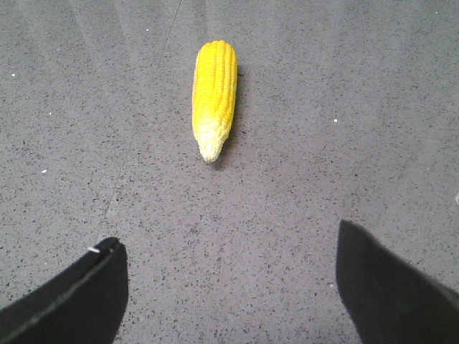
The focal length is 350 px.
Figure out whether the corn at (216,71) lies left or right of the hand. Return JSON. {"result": "left"}
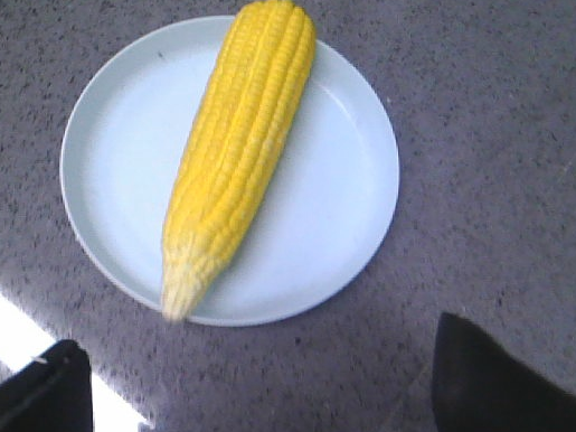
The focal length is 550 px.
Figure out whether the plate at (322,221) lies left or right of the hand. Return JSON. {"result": "right"}
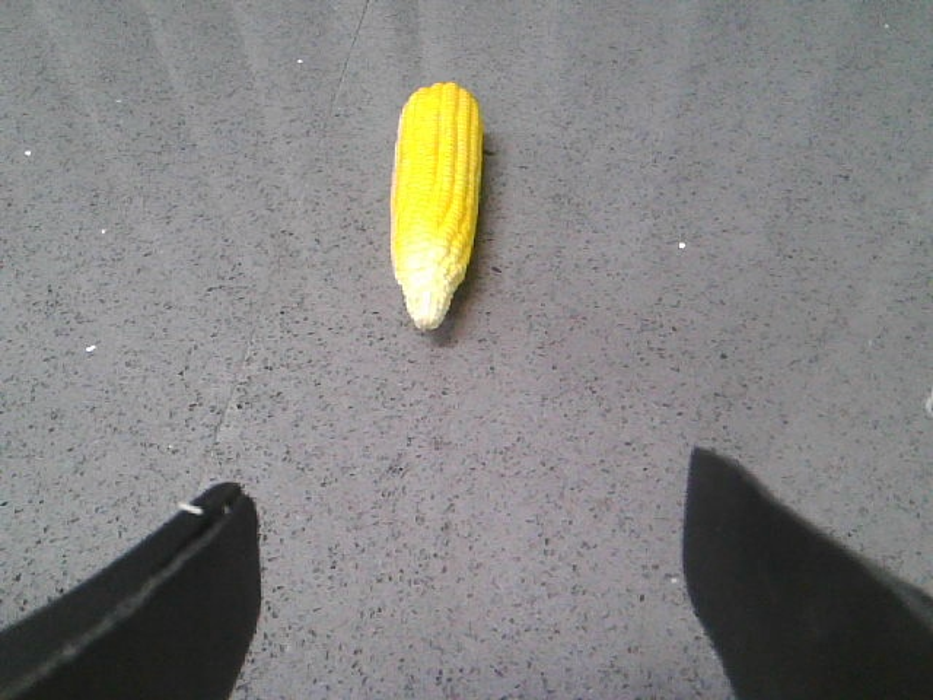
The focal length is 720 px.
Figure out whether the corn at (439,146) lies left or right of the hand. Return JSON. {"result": "left"}
